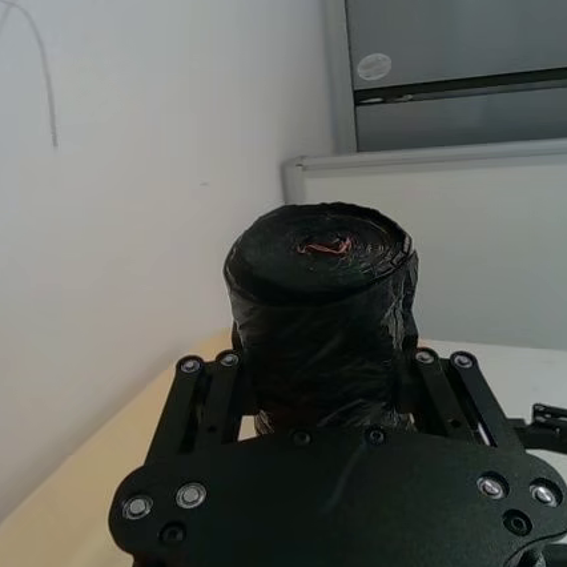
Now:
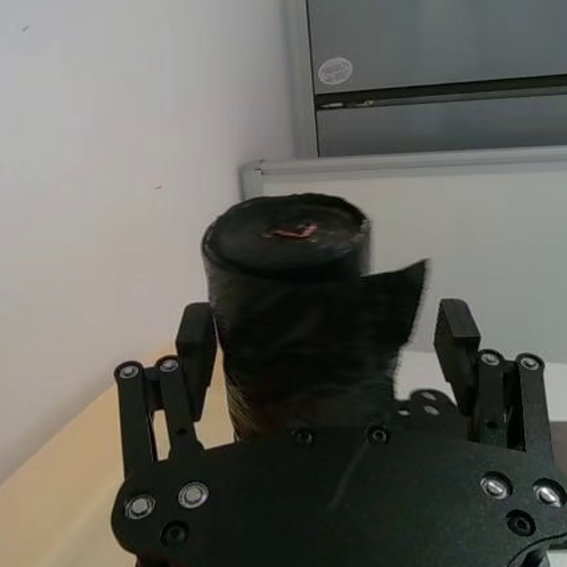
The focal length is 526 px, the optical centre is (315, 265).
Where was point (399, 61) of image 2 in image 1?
[438, 55]
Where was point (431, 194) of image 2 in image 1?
[470, 187]
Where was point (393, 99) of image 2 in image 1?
[432, 93]
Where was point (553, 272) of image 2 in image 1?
out of view
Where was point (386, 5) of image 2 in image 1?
[425, 0]
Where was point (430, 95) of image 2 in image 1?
[470, 88]
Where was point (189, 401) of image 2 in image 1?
on the gripper
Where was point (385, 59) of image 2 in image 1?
[424, 53]
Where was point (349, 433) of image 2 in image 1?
on the gripper
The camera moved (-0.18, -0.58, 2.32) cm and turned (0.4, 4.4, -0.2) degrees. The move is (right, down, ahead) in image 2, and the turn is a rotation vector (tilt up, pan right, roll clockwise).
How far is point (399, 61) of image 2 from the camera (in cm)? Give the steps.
In image 1: (438, 55)
Lens distortion: small
Corrected for the turn = (438, 55) rotated by (-0.4, -4.4, 0.2) degrees = (397, 63)
Shift in x = 397 − 399 = -2 px, too small to triangulate
Estimated depth ≈ 114.0 cm
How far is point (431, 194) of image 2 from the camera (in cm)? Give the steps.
In image 1: (470, 187)
Lens distortion: small
Corrected for the turn = (470, 187) rotated by (-0.4, -4.4, 0.2) degrees = (427, 193)
Shift in x = 427 − 431 = -4 px, too small to triangulate
Estimated depth ≈ 78.7 cm
